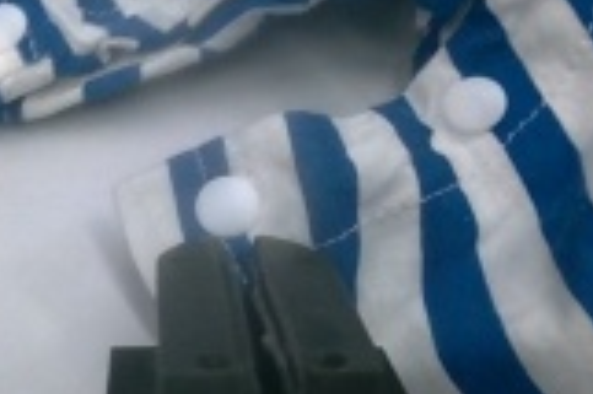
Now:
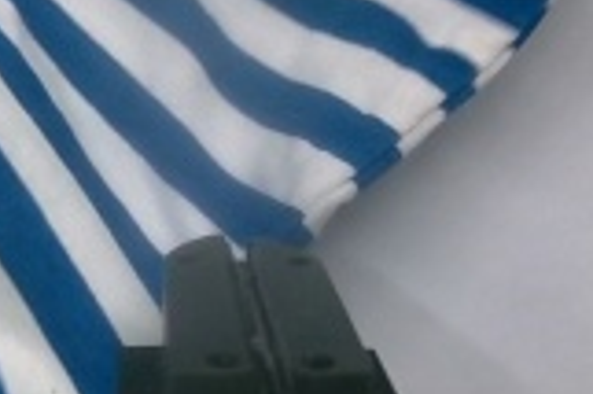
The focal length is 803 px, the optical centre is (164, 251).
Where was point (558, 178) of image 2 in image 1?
out of view
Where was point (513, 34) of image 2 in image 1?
out of view
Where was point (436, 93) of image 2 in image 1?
out of view
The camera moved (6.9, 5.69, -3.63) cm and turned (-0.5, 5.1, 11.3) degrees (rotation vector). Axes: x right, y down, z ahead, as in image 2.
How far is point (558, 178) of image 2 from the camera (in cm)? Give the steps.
In image 1: out of view, so can't triangulate
Depth ≈ 13.2 cm
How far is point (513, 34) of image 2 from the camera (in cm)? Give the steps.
In image 1: out of view, so can't triangulate
Depth ≈ 12.8 cm
